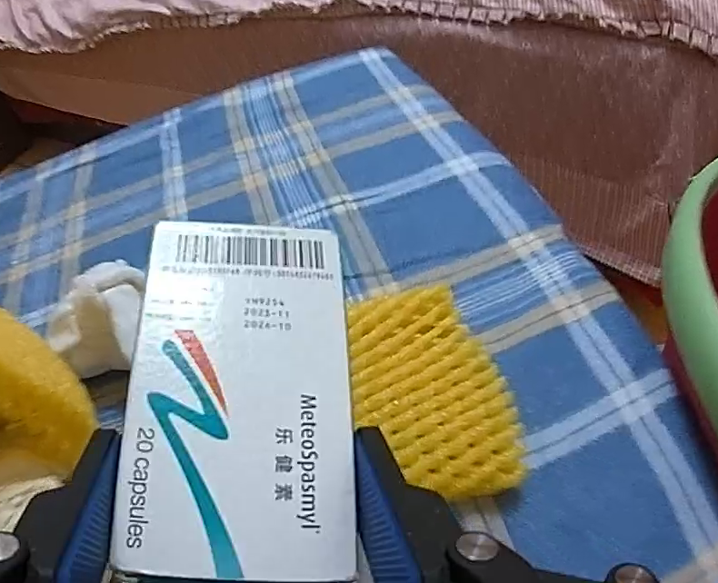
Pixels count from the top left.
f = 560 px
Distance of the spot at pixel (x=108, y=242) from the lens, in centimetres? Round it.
Somewhere near 29 centimetres.

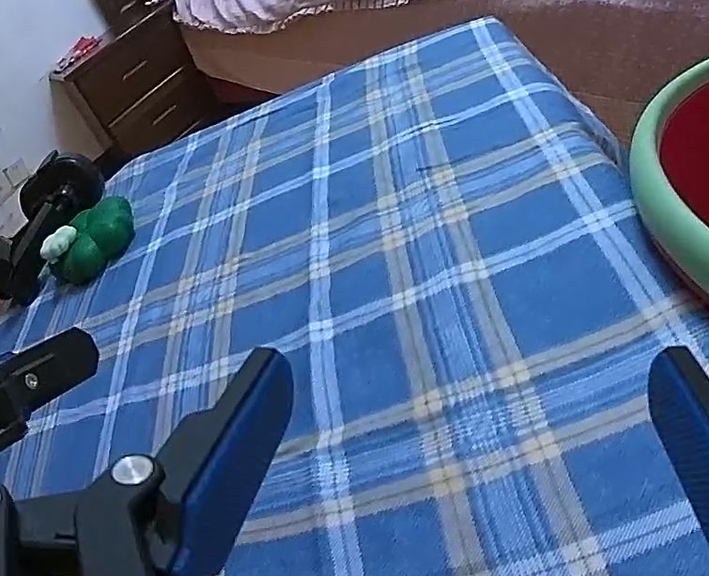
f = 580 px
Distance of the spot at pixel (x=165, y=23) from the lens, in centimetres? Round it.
Somewhere near 171 centimetres.

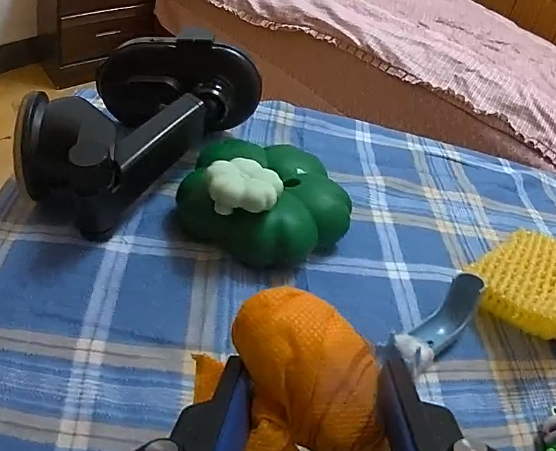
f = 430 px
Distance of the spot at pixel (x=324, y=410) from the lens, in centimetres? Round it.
Somewhere near 10 centimetres.

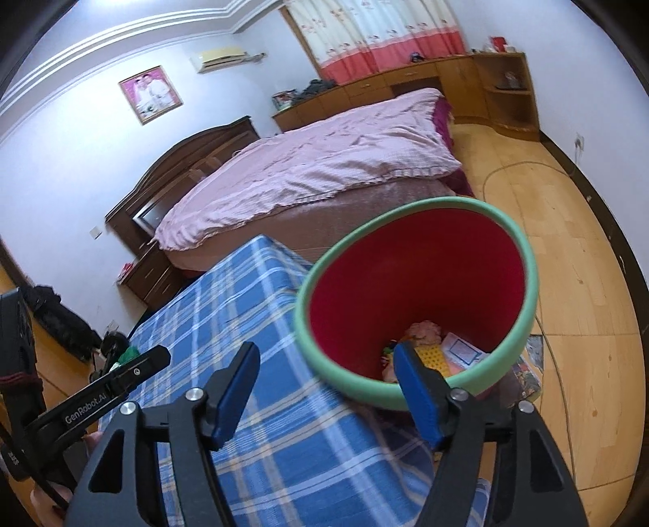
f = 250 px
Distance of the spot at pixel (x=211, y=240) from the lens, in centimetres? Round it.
Somewhere near 120 centimetres.

